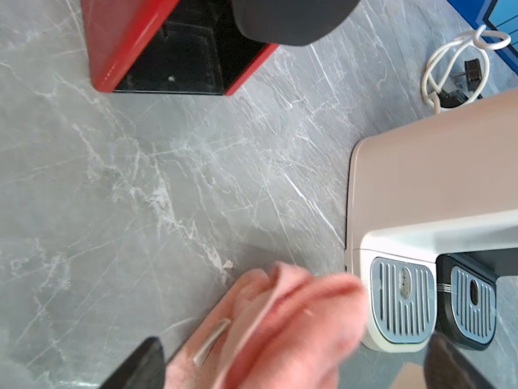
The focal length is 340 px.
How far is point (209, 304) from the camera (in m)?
0.248
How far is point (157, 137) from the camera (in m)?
0.252
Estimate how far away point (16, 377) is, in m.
0.180
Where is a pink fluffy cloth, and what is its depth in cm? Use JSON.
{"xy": [252, 376], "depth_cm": 19.3}
